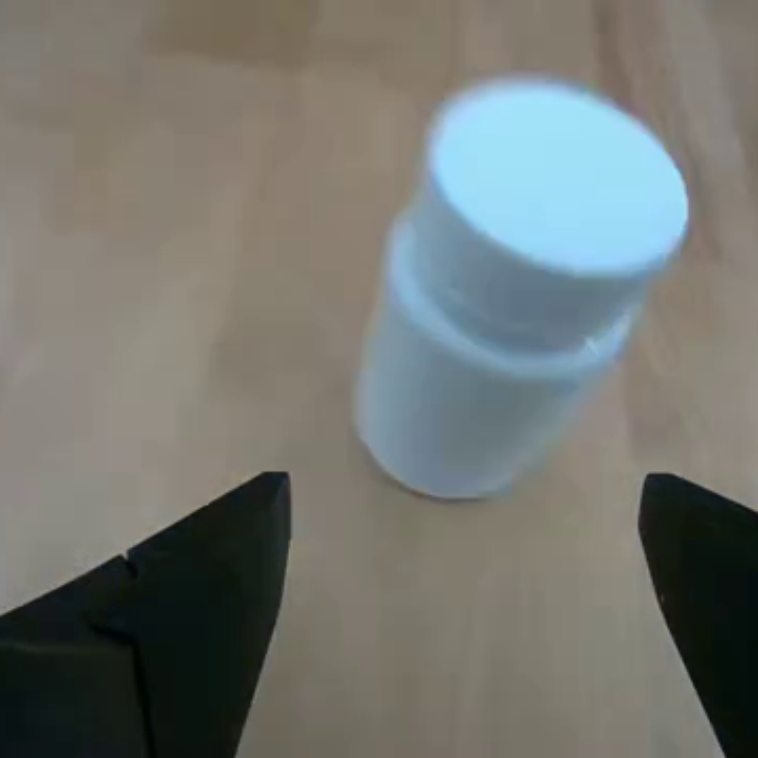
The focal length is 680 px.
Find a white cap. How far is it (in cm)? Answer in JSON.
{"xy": [548, 211], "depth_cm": 8.7}
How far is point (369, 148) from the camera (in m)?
0.19
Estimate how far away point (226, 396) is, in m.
0.14
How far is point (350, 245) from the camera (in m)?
0.17
